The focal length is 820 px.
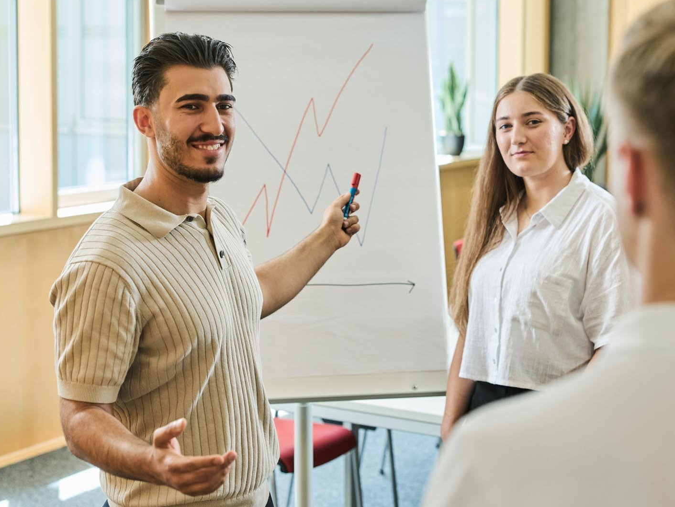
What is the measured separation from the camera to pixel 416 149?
94.1 inches

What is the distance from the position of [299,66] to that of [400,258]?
2.08 feet

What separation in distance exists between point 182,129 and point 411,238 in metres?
0.92

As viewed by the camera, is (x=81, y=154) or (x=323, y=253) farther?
(x=81, y=154)

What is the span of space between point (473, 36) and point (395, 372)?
562cm

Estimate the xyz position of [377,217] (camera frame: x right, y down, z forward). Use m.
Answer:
(0.12, -0.10, 2.36)

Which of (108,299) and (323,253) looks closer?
(108,299)

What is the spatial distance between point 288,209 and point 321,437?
876 mm

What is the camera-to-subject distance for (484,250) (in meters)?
2.35

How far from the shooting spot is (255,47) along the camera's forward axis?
236 cm

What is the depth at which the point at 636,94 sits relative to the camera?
0.63 metres

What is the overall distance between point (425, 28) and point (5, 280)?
2406mm

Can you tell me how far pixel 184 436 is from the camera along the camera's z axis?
1550mm

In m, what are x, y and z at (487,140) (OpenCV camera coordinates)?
(0.45, -0.34, 2.42)

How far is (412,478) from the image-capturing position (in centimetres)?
380

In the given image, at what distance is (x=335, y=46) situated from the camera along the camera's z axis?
94.5 inches

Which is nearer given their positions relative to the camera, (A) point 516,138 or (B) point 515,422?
(B) point 515,422

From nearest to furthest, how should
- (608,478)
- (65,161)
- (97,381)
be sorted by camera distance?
(608,478) → (97,381) → (65,161)

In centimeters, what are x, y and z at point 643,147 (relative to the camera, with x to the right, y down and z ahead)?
(24, -8, 63)

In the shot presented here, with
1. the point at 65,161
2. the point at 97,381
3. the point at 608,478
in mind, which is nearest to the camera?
the point at 608,478

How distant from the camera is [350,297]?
2.34 metres

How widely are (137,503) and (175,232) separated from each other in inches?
20.3

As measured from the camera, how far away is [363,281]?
2349mm
